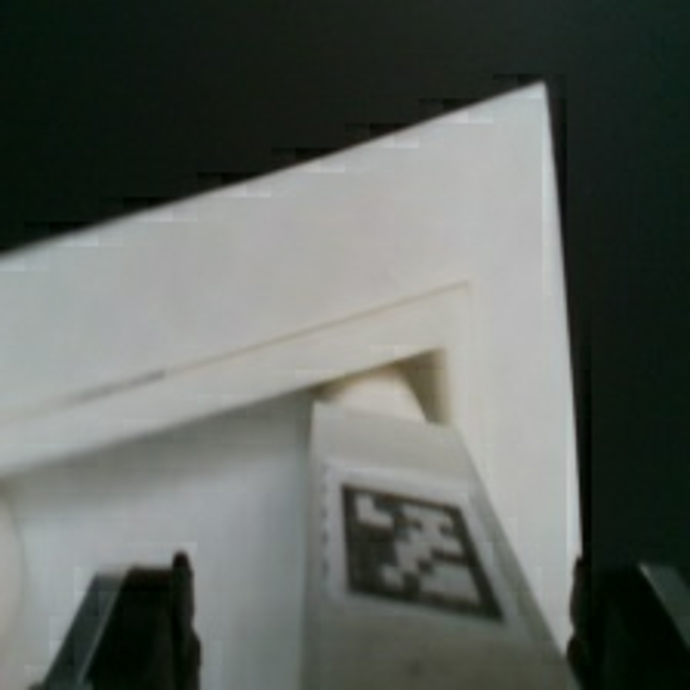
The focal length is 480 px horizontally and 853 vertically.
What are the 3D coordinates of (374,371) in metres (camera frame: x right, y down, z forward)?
(0.005, 0.004, 0.106)

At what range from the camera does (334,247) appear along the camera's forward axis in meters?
0.100

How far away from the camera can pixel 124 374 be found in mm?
102

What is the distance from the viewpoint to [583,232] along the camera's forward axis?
12.9cm

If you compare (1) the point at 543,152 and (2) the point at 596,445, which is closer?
(1) the point at 543,152

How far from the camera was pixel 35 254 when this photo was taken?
0.101 metres

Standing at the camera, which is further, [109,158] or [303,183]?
[109,158]

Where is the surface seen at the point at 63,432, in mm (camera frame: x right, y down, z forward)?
(-61, 11, 103)

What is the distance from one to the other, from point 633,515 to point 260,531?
103mm

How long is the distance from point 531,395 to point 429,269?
0.027 metres

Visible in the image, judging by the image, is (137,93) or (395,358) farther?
(137,93)

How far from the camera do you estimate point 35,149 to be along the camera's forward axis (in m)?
0.127

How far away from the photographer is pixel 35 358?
10.2 centimetres

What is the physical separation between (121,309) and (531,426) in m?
0.087

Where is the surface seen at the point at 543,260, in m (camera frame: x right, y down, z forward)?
(0.040, -0.009, 0.100)

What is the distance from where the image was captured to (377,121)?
12.6 cm

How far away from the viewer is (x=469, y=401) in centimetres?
10.3

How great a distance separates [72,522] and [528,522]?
0.117 meters

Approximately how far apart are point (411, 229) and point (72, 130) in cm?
9.0

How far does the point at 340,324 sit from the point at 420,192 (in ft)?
0.074

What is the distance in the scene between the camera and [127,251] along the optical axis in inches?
3.95
